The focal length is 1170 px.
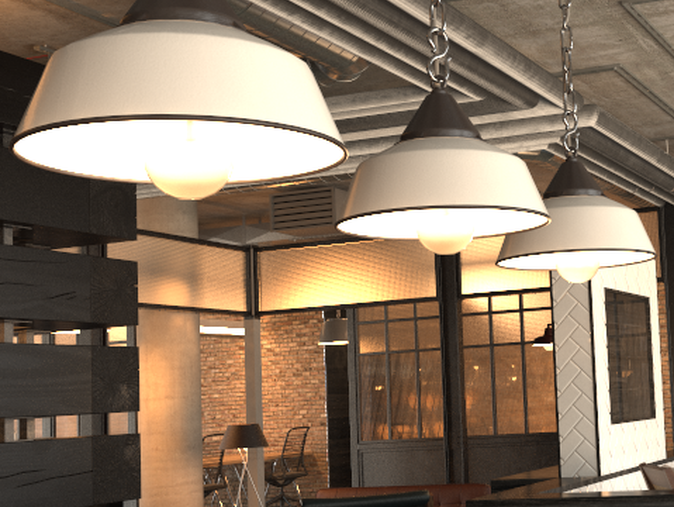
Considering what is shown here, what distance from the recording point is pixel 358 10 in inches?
174

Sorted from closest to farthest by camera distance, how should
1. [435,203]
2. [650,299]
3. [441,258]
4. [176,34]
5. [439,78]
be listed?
1. [176,34]
2. [435,203]
3. [439,78]
4. [650,299]
5. [441,258]

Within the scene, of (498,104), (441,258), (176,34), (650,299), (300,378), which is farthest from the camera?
(300,378)

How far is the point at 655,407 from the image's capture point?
6.99 m

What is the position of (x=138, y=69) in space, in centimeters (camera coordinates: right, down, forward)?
(-19, -19, 129)

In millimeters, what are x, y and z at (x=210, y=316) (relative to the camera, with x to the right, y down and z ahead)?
(-1656, 872, 17054)

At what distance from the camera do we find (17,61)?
5.21m

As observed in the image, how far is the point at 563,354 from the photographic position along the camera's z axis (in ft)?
20.3

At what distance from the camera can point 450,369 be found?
32.3 ft

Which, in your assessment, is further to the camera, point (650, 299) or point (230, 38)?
point (650, 299)

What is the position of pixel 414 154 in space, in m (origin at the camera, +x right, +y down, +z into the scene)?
(0.12, -0.16, 1.88)

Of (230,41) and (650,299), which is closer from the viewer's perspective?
(230,41)

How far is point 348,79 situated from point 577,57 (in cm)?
148

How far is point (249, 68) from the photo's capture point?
131 centimetres

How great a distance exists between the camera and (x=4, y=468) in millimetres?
4934

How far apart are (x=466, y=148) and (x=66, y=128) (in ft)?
2.07

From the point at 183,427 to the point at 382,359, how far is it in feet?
6.79

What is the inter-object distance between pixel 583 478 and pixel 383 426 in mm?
5435

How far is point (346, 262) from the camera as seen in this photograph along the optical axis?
34.3 ft

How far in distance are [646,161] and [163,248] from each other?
13.7ft

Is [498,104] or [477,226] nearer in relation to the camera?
[477,226]

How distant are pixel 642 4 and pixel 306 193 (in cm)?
495

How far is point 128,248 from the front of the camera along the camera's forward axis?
9646 millimetres
